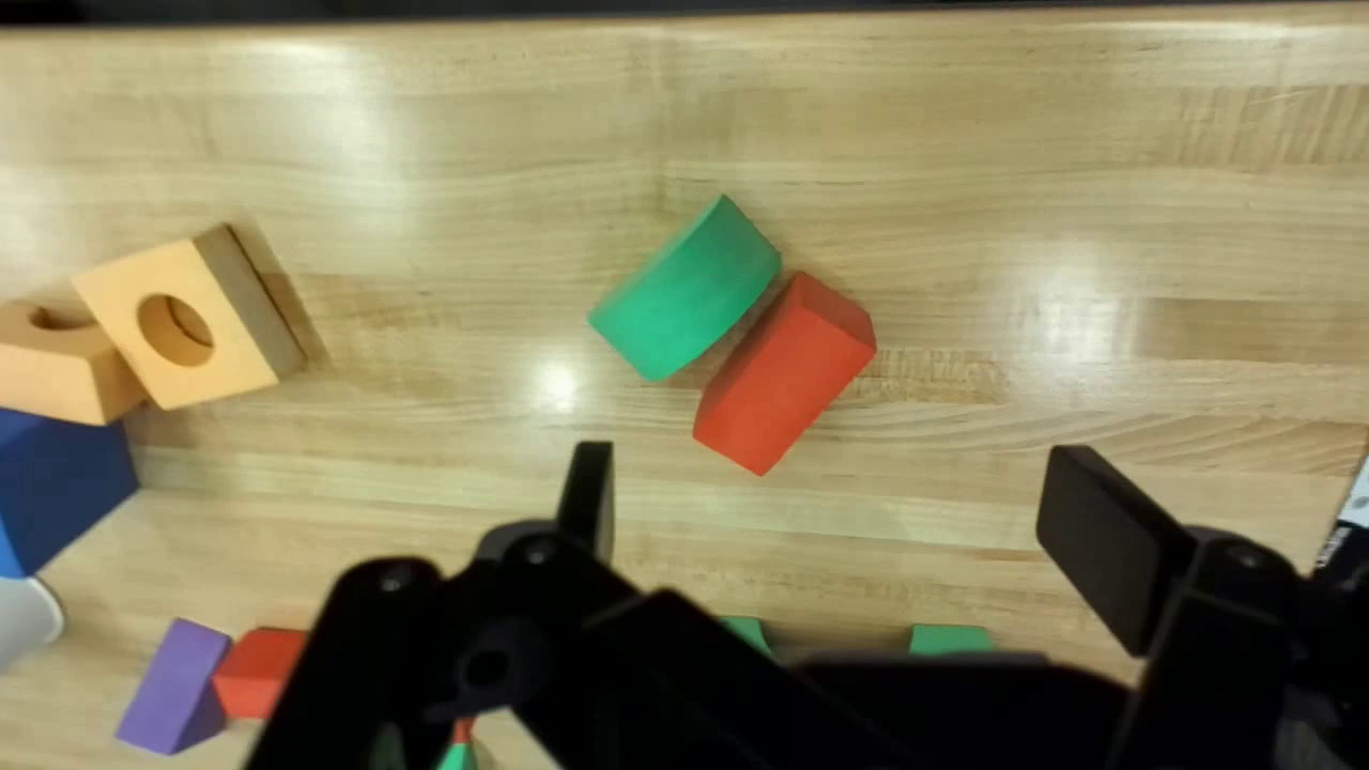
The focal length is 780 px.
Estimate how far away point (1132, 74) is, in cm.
27.7
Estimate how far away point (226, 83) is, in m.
0.323
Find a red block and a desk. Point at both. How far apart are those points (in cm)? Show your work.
Red block: at (783, 379), depth ≈ 31.1 cm
Desk: at (450, 138), depth ≈ 32.2 cm
Offset in the image plane ≈ 16.7 cm
Depth offset = 32.2 - 31.1 = 1.1 cm
Total distance = √(offset in the image plane² + depth offset²) = √(16.7² + 1.1²) = 16.7 cm
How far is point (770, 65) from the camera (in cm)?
29.2
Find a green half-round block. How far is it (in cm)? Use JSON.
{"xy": [687, 291], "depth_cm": 29.8}
